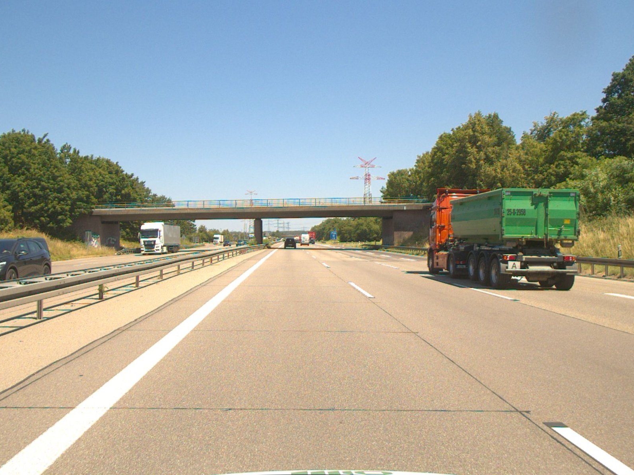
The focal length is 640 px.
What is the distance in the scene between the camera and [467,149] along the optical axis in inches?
2993

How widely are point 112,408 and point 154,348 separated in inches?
125

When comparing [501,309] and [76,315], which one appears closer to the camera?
[76,315]

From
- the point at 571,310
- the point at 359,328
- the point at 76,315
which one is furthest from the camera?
the point at 571,310

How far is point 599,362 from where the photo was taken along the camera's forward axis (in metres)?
8.10

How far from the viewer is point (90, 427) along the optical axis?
515 cm

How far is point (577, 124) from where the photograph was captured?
75769 mm

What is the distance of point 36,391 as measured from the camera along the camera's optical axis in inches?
248

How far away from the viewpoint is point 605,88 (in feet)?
244

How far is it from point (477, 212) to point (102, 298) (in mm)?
13634

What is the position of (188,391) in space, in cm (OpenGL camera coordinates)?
(-128, -146, -633)

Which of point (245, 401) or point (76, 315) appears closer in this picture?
point (245, 401)

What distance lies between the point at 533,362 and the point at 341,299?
27.7 ft

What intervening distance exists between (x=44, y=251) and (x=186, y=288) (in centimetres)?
572

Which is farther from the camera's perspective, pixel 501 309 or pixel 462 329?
pixel 501 309

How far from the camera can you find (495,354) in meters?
8.65

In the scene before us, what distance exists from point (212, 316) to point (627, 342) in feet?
24.1

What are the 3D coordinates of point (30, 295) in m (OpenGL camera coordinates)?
(-4.79, -0.93, -10.65)

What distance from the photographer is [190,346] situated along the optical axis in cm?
907

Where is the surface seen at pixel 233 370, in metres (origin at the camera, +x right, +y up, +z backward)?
(-0.96, -1.47, -7.42)

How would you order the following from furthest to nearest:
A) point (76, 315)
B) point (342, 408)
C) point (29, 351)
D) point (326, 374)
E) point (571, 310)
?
point (571, 310) > point (76, 315) > point (29, 351) > point (326, 374) > point (342, 408)

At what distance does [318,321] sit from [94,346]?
4302 mm

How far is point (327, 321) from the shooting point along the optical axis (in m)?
12.0
